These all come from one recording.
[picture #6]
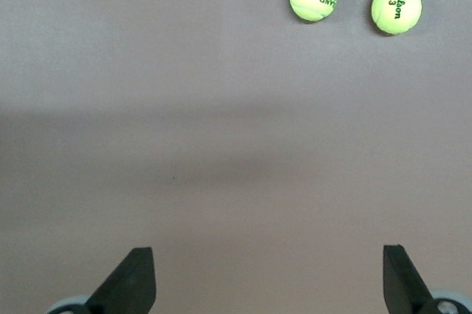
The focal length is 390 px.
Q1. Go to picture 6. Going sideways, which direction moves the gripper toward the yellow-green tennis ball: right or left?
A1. Right

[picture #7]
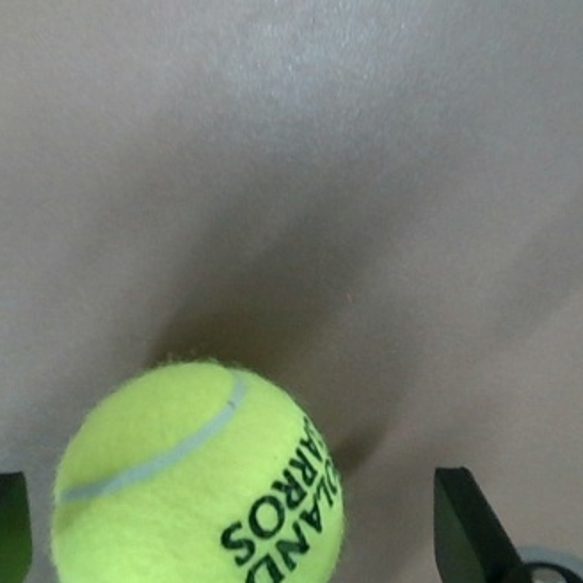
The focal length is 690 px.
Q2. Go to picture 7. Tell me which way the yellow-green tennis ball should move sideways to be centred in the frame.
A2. Right

